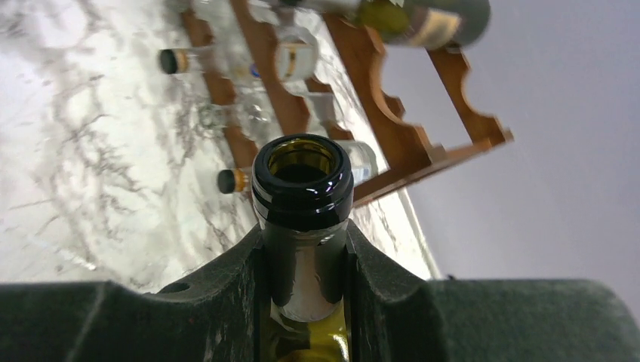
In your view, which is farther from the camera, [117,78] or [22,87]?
[117,78]

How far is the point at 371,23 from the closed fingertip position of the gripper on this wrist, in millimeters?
225

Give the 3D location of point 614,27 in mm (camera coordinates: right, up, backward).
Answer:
(406, 216, -450)

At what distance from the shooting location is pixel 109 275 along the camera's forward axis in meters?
0.316

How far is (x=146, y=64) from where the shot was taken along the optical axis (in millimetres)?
424

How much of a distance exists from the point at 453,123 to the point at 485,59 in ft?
0.398

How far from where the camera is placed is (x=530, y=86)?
52.7 cm

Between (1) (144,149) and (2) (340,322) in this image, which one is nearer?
(2) (340,322)

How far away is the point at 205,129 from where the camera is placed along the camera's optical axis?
0.445m

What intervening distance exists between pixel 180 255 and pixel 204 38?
297mm

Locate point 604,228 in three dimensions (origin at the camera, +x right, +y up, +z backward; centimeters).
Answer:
(42.3, -6.9, -48.5)

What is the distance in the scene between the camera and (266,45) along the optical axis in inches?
14.55

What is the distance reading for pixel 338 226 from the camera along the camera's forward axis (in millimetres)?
93

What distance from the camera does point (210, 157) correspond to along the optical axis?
17.06 inches

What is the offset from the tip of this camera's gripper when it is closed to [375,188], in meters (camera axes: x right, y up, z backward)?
(0.053, 0.014, -0.143)

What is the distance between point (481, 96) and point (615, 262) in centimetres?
32.7

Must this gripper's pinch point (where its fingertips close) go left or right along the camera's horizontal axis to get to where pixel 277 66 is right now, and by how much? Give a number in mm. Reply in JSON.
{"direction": "left", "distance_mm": 46}

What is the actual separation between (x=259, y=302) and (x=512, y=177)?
22.68 inches

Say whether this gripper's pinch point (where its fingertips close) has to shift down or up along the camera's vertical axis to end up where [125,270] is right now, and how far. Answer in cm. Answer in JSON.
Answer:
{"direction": "down", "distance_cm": 6.9}

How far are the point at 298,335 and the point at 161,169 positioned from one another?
0.327 m

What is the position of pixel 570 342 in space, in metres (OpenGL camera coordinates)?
(0.023, -0.015, -0.031)

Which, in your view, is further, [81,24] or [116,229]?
[81,24]

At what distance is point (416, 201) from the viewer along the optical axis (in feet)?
2.297

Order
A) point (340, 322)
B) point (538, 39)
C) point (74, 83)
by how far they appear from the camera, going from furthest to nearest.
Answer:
point (538, 39), point (74, 83), point (340, 322)

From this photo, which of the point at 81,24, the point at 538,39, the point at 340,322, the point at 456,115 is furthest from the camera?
the point at 456,115

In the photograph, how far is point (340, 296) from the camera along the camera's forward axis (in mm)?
123

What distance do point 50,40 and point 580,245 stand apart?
2.513 ft
